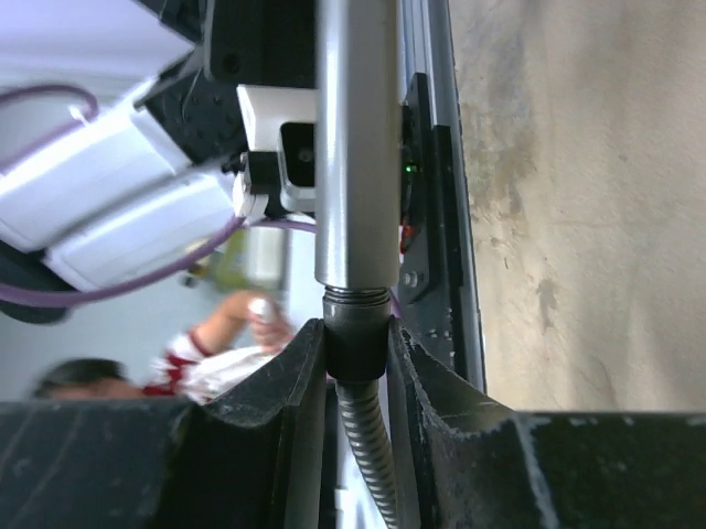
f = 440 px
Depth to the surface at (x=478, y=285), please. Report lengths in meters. Looks like 0.265 m.
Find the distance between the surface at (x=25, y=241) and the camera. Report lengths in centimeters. Approximately 35.5 cm.
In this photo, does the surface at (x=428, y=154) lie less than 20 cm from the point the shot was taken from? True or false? false
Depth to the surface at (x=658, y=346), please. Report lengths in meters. Roughly 0.130 m from the viewpoint.
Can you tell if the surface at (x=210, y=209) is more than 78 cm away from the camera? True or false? false
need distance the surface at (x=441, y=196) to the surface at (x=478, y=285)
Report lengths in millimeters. The distance is about 91 mm.
